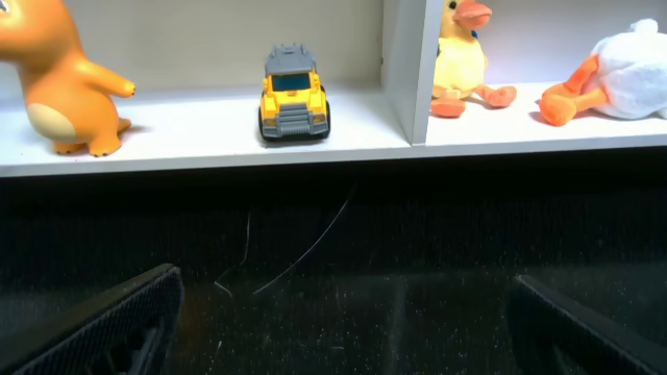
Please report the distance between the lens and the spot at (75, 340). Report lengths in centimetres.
Approx. 6.4 centimetres.
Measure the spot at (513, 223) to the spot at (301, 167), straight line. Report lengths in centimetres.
Approx. 25.6 centimetres.
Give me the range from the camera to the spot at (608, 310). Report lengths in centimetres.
Approx. 25.3 centimetres.
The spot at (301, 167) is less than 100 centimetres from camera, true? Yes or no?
Yes.
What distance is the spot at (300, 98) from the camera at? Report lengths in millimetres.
Approx. 274 millimetres.
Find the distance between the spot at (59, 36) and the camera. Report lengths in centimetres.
Approx. 24.8 centimetres.
